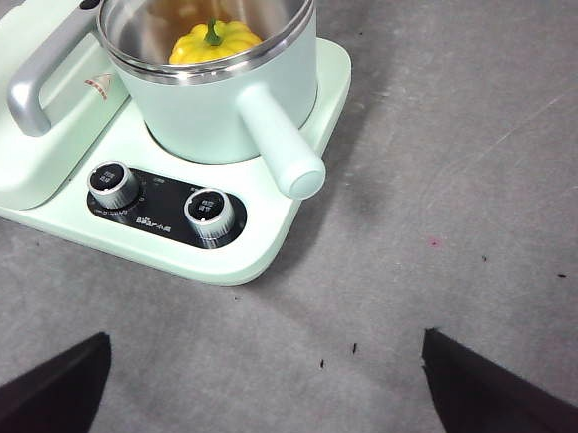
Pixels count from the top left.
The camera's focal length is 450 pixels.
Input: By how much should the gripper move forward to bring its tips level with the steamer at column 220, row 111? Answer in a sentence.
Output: Along the gripper's pointing direction, the steamer at column 220, row 111 lies ahead of the fingertips by 21.7 centimetres.
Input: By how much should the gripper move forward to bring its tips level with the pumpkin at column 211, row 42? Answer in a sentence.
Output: Along the gripper's pointing direction, the pumpkin at column 211, row 42 lies ahead of the fingertips by 28.7 centimetres.
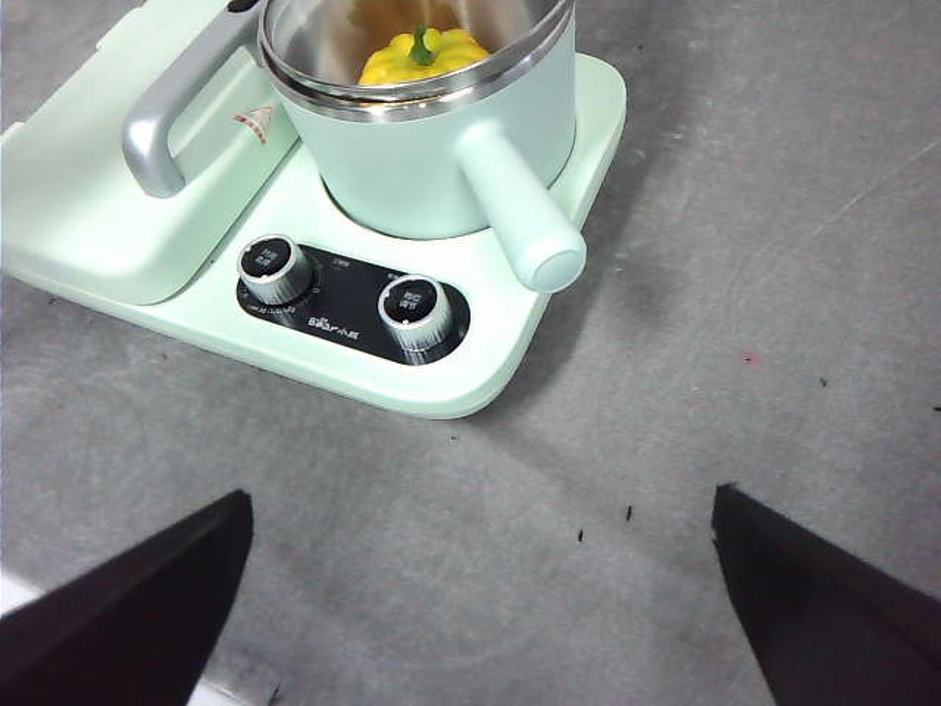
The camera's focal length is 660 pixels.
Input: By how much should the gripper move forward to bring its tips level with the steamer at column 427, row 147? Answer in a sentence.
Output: Along the gripper's pointing direction, the steamer at column 427, row 147 lies ahead of the fingertips by 21.3 centimetres.
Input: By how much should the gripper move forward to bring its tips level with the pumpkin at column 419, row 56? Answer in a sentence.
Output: Along the gripper's pointing direction, the pumpkin at column 419, row 56 lies ahead of the fingertips by 28.6 centimetres.
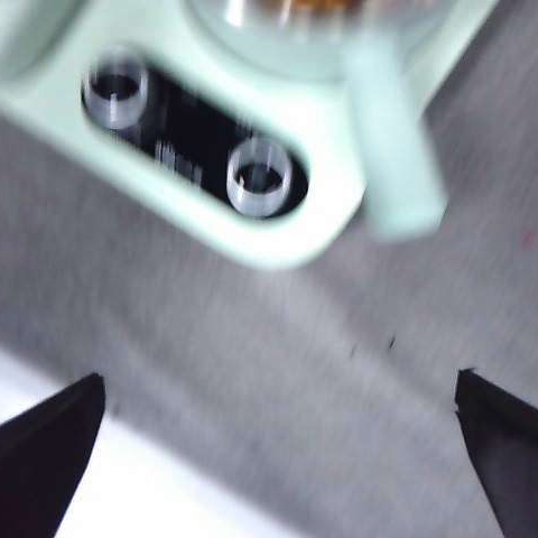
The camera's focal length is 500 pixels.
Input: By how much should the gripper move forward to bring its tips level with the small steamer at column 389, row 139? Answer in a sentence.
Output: Along the gripper's pointing direction, the small steamer at column 389, row 139 lies ahead of the fingertips by 10.9 centimetres.
